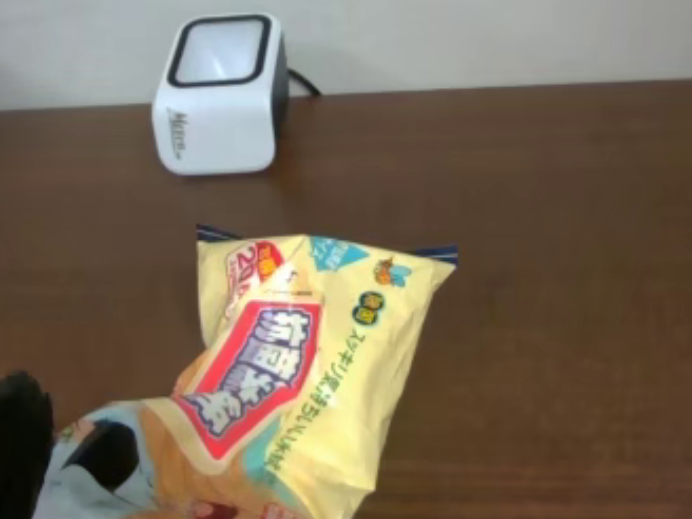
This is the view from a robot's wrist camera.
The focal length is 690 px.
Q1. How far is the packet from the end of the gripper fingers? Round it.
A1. 7 inches

